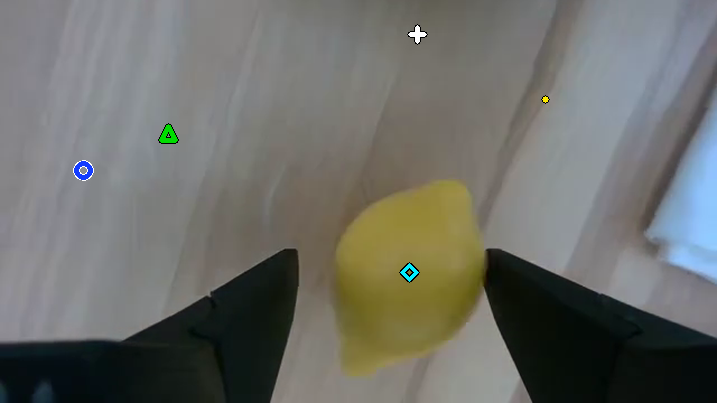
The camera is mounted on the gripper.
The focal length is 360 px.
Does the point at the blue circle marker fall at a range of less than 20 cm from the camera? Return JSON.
{"answer": true}
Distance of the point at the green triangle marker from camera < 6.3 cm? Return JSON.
{"answer": false}
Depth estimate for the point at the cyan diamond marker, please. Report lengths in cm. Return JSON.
{"answer_cm": 9.7}
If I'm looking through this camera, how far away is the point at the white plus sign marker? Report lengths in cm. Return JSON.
{"answer_cm": 11.7}
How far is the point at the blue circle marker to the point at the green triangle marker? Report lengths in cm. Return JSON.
{"answer_cm": 2.6}
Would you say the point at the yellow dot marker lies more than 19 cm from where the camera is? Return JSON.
{"answer": false}
